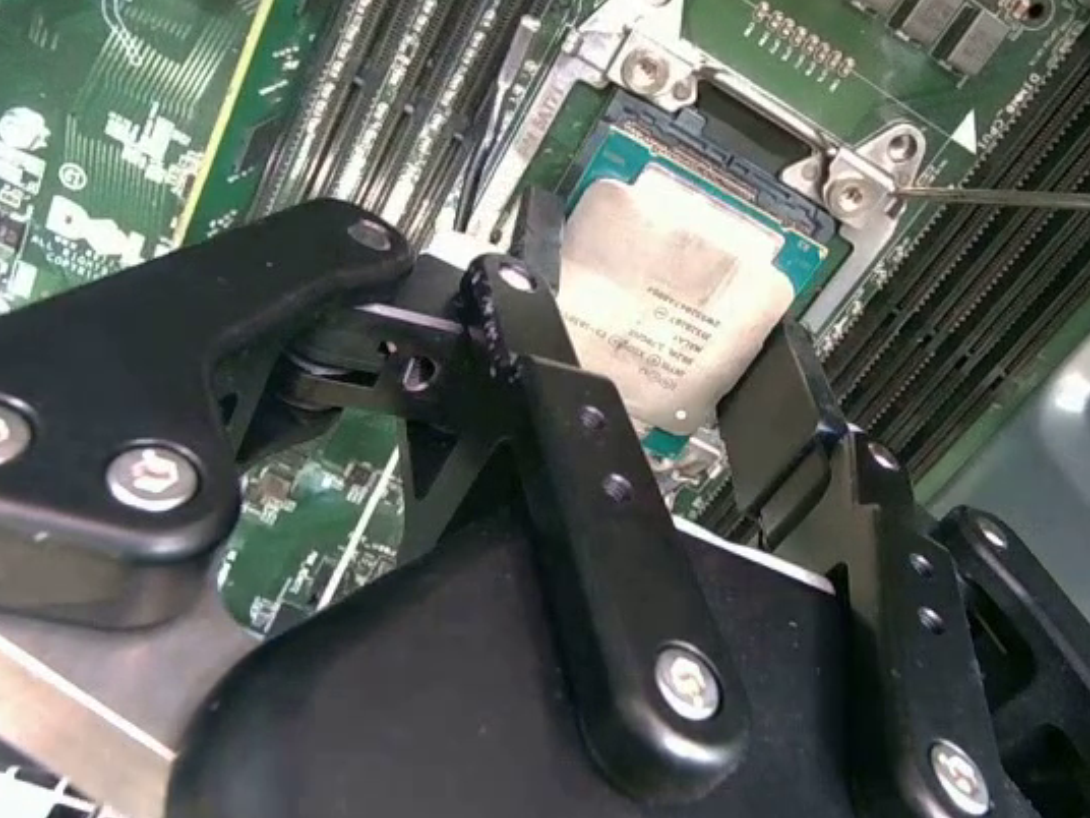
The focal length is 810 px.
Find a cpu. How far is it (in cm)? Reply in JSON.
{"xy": [686, 289], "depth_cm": 14.4}
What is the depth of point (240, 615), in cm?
21.5
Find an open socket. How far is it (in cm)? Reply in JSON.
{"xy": [714, 145], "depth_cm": 15.5}
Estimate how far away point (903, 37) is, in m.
0.149
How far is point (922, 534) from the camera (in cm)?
10.8
